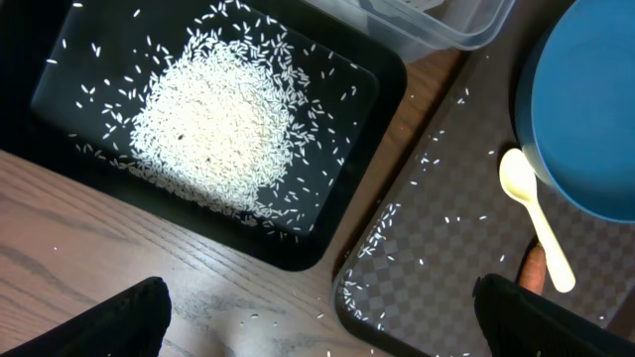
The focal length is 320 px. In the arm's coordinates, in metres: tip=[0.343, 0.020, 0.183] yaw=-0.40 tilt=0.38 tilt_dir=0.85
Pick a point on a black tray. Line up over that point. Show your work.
Black tray: pixel (34, 20)
Where the gripper would land: (291, 196)
Offset right in the image ≈ -0.185 m
Offset up in the image ≈ 0.131 m
Image right, in the arm's axes = (cos(yaw), sin(yaw)) = (cos(-0.40), sin(-0.40)) = (0.921, -0.389)
Image up, in the arm's axes = (-sin(yaw), cos(yaw)) = (0.389, 0.921)
Move = offset right × image right + offset up × image up = -0.185 × (0.921, -0.389) + 0.131 × (0.389, 0.921) = (-0.119, 0.193) m
Target = tip + move = (0.343, 0.020) + (-0.119, 0.193) = (0.224, 0.213) m
Length of the move = √((-0.119)² + 0.193²) = 0.227 m
Lined up before moving (within 0.02 m)? 0.227 ≥ 0.02, so no
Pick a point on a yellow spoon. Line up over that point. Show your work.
Yellow spoon: pixel (519, 184)
Where the gripper would land: (291, 196)
Offset right in the image ≈ 0.207 m
Offset up in the image ≈ 0.011 m
Image right, in the arm's axes = (cos(yaw), sin(yaw)) = (cos(-0.40), sin(-0.40)) = (0.921, -0.389)
Image up, in the arm's axes = (-sin(yaw), cos(yaw)) = (0.389, 0.921)
Move = offset right × image right + offset up × image up = 0.207 × (0.921, -0.389) + 0.011 × (0.389, 0.921) = (0.195, -0.070) m
Target = tip + move = (0.343, 0.020) + (0.195, -0.070) = (0.538, -0.050) m
Length of the move = √(0.195² + (-0.070)²) = 0.207 m
Lined up before moving (within 0.02 m)? 0.207 ≥ 0.02, so no
